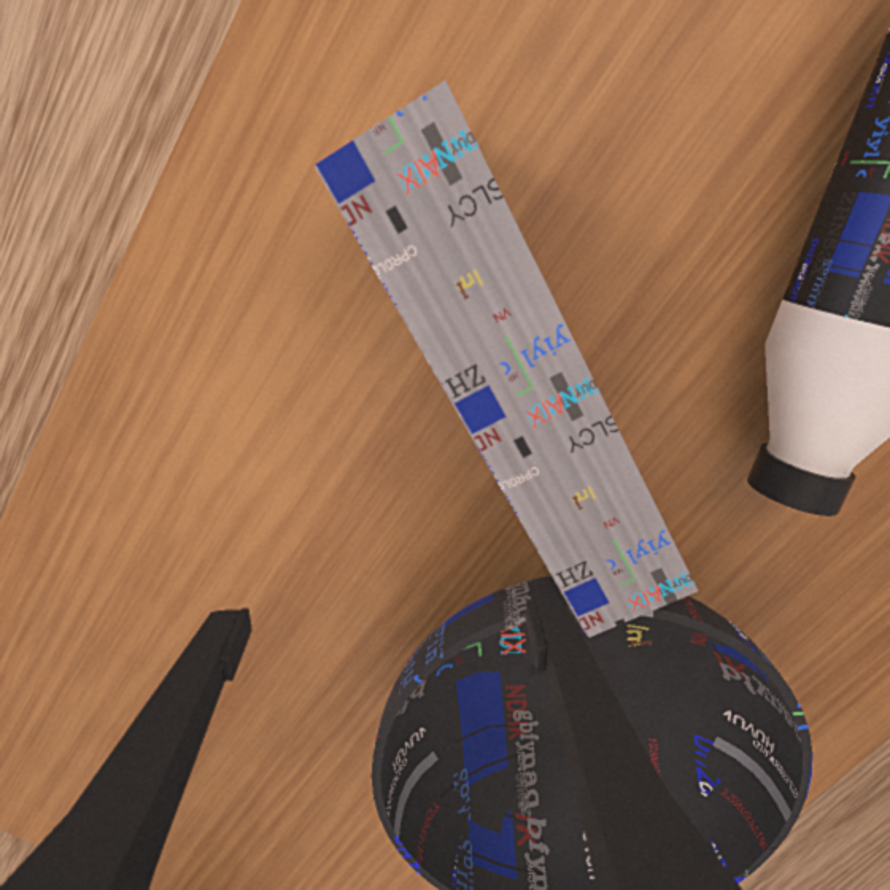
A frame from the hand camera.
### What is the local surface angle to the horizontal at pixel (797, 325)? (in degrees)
76

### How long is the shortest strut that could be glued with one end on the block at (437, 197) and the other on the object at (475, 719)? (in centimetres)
0.9

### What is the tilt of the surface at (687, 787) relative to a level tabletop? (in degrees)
48

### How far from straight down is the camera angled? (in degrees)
21

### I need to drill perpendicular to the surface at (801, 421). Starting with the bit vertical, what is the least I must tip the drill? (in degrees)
55

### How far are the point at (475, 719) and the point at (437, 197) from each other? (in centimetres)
23.2

